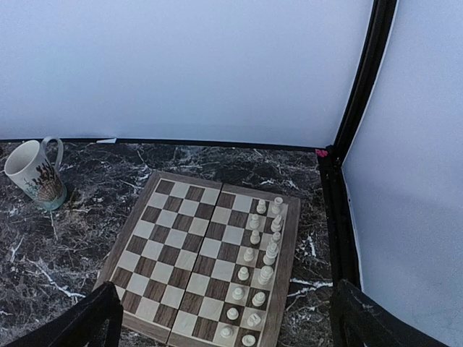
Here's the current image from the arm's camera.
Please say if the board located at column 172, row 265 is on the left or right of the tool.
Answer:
Left.
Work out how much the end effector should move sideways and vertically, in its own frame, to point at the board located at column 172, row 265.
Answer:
Left 0.080 metres; down 0.191 metres.
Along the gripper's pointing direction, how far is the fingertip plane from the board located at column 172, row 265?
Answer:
~0.197 metres.
